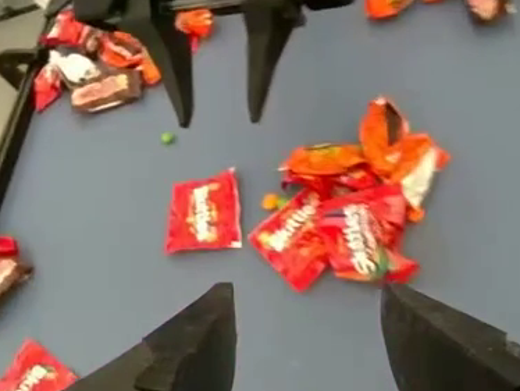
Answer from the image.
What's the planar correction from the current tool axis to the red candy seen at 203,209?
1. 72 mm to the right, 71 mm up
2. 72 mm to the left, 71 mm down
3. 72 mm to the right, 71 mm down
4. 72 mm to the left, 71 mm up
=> 2
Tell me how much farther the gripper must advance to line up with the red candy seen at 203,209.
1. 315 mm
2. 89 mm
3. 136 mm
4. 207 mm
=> 1
